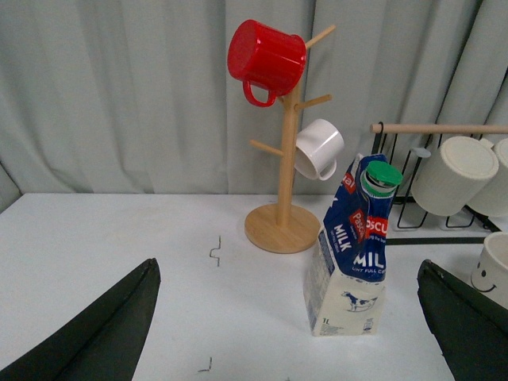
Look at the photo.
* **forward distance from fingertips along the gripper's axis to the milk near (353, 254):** 155 millimetres
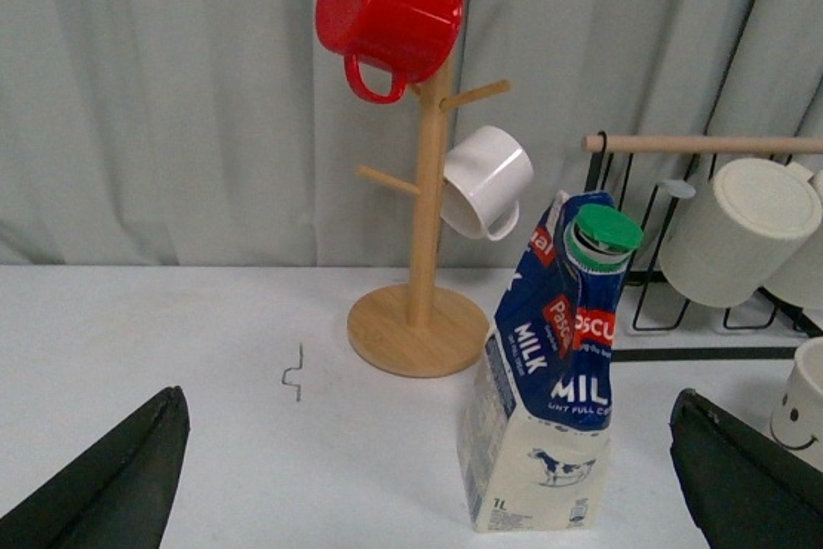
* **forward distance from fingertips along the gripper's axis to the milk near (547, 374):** 161 millimetres
